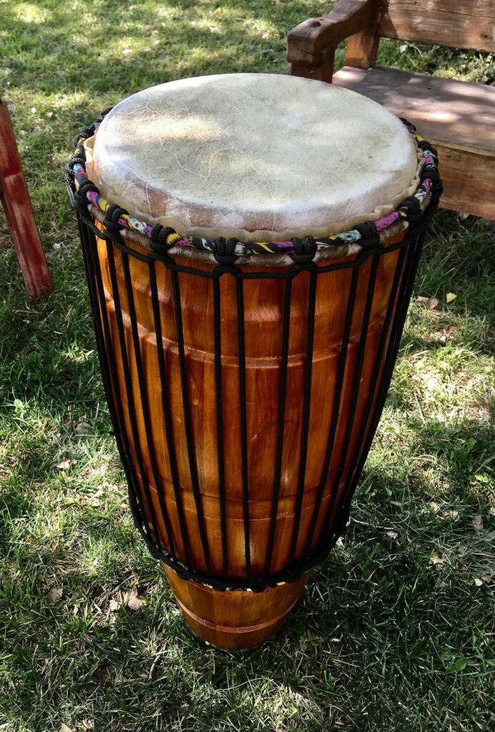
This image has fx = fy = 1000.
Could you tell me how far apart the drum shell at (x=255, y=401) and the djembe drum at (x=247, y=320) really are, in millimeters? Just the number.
103
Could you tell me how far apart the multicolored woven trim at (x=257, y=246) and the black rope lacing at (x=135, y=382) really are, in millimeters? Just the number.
273
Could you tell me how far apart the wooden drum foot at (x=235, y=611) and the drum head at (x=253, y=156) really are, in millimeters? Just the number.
607
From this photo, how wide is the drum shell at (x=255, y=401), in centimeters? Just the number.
33.1
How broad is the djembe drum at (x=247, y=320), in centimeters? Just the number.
32.0
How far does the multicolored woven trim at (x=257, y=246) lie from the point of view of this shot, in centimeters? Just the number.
90.9
